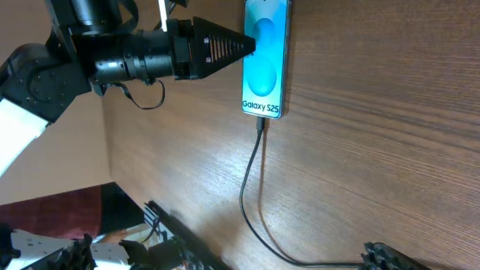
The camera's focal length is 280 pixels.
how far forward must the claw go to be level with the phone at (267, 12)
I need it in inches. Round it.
About 12 inches.
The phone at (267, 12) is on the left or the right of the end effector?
Right!
